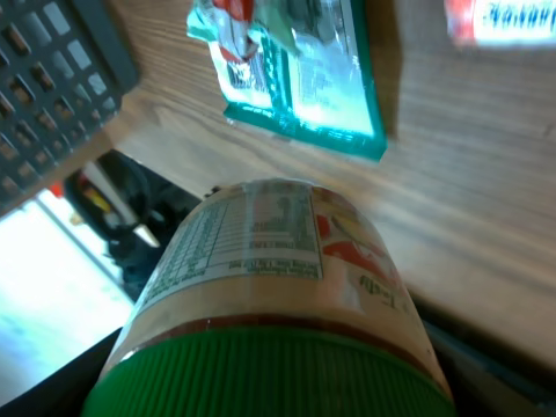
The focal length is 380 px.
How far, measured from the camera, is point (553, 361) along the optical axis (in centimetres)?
26.9

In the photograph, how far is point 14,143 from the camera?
36.1cm

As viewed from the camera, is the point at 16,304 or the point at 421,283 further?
the point at 16,304

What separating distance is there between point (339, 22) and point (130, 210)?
81.56 inches

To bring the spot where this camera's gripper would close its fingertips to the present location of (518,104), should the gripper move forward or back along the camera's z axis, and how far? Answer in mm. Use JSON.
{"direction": "forward", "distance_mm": 73}

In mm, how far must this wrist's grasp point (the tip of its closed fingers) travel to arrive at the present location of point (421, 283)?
261

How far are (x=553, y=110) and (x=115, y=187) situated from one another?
205.0 cm

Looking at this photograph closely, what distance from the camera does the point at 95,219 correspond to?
5.683 ft

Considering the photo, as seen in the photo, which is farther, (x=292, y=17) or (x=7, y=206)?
(x=7, y=206)

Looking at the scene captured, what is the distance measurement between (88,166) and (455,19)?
196.6 cm

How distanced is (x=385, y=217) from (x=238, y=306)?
0.248 m

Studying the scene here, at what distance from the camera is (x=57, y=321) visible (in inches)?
103.10

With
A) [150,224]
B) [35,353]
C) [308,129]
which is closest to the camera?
[308,129]

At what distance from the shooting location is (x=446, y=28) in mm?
168

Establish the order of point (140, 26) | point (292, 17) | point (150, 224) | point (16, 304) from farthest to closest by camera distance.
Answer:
point (16, 304) → point (150, 224) → point (140, 26) → point (292, 17)

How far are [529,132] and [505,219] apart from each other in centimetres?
6.1

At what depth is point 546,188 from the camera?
18.6cm

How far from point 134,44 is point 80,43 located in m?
0.053

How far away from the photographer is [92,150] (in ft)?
2.513

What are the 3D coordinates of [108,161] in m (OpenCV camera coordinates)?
(-0.834, -0.230, 1.828)

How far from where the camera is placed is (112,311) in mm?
2880

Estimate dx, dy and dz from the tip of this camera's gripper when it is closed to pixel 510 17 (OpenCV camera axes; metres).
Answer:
(0.079, -0.098, 0.030)

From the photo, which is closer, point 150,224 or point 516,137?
point 516,137

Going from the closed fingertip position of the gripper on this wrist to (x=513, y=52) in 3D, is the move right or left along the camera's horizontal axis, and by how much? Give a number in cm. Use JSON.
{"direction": "right", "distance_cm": 9.9}

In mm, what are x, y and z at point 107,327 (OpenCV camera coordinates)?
(-1327, 923, 2885)

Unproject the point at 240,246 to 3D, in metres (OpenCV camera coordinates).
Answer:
(-0.008, 0.008, 0.079)

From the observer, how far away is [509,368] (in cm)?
30.6
